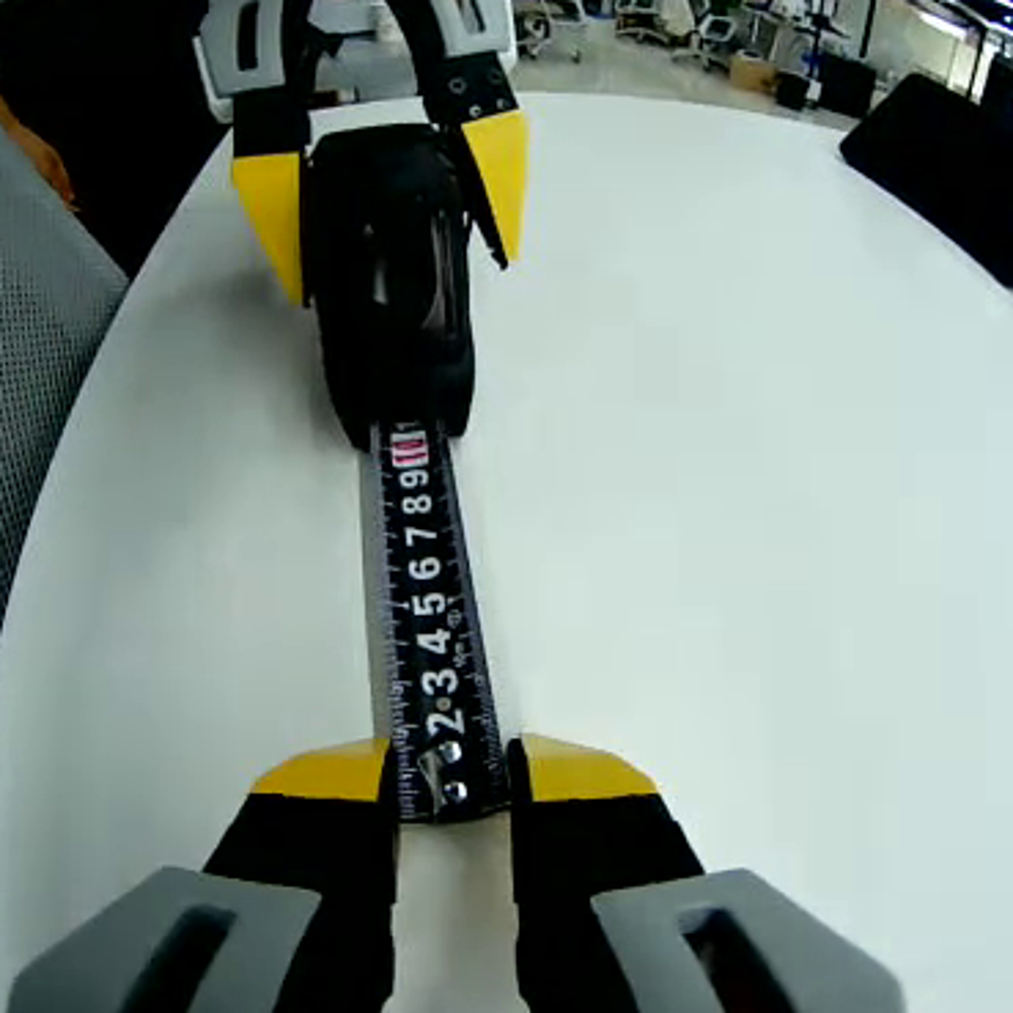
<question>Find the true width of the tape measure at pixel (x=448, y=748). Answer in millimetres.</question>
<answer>22 millimetres</answer>
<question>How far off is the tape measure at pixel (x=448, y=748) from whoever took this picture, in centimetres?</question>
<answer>11.6 centimetres</answer>
